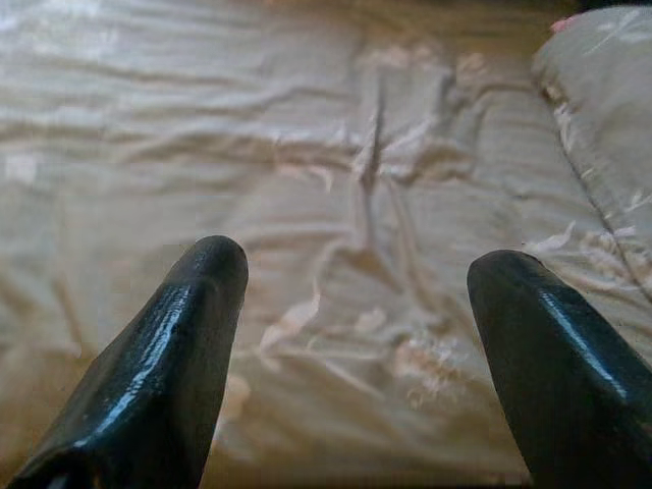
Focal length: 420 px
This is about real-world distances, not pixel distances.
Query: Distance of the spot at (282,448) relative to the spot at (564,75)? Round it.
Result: Approximately 55 centimeters.
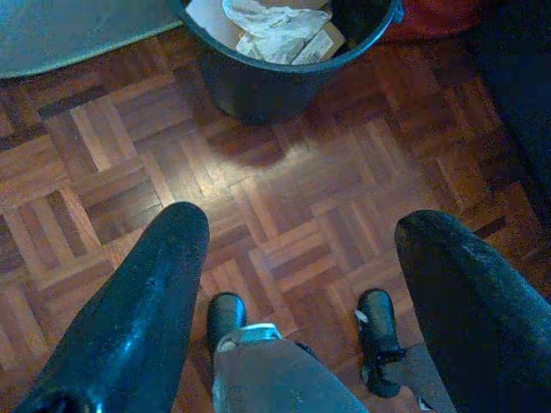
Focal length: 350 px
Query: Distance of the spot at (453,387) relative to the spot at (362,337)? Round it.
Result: Approximately 63 centimeters.
